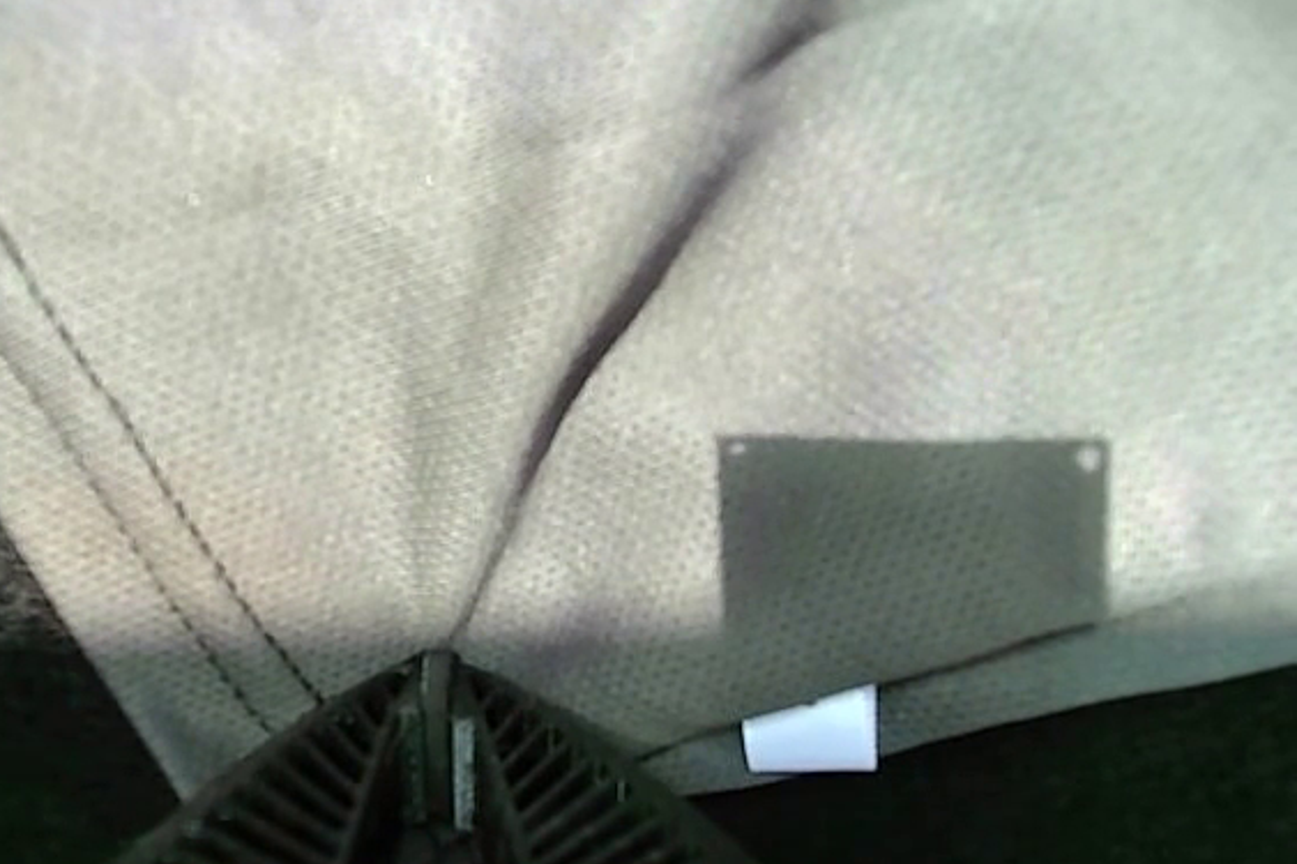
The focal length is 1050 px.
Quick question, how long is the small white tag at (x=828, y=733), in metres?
0.016 metres or so.
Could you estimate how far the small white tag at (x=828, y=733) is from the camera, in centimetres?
Roughly 12.9 centimetres.
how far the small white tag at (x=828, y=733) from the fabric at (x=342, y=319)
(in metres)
Approximately 0.077 metres.
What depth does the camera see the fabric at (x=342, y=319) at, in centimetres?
12.4 centimetres.
